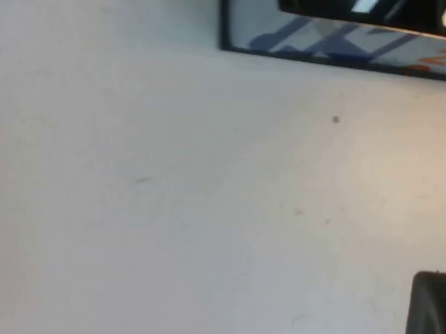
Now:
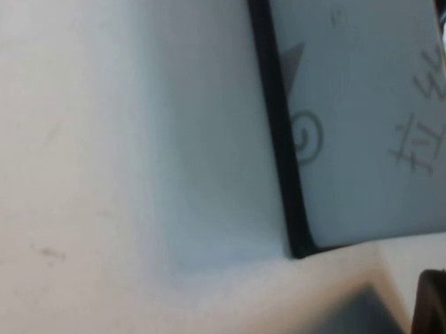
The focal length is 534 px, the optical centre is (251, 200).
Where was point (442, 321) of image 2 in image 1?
on the gripper
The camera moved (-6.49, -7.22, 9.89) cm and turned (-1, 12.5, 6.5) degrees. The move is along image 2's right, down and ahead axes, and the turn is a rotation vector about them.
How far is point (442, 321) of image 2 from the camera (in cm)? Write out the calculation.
Same point in image 1: it moves with the camera, so can't triangulate
Estimated depth ≈ 9.1 cm
